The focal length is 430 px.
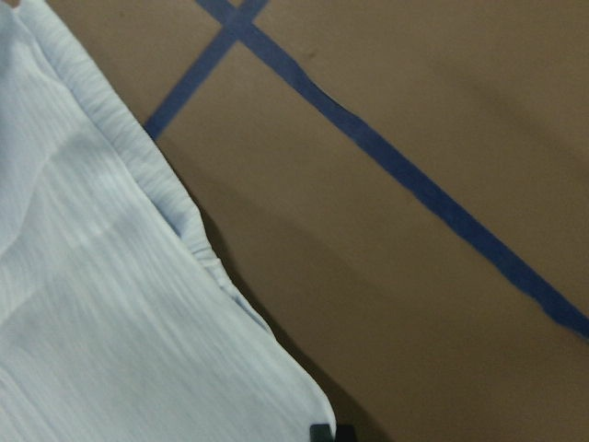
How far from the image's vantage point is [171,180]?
20.6 centimetres

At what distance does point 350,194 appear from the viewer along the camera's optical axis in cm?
19.0

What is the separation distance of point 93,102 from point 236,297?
4.78 inches

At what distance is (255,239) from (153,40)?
0.365 ft

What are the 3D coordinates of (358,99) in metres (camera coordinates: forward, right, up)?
(0.189, 0.028, 0.053)

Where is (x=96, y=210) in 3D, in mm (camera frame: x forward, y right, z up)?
(209, -98, 5)

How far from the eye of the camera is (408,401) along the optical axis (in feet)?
0.609

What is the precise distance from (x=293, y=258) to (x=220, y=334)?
4.8 cm

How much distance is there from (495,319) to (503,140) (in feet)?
0.246

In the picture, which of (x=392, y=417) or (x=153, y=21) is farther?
(x=153, y=21)

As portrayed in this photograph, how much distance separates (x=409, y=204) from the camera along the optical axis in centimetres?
18.5

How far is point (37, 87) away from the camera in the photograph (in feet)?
0.705

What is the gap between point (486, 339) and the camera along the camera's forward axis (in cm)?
17.9

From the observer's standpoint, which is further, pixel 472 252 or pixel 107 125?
pixel 107 125

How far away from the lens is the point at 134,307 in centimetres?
20.6

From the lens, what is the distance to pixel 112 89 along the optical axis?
21.3 cm

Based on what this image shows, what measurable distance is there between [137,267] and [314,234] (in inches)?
3.43

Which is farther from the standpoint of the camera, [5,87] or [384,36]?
[5,87]

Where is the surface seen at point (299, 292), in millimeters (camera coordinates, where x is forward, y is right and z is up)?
(195, 2, -33)

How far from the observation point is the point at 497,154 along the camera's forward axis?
0.177m

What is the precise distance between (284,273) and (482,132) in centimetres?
10.5
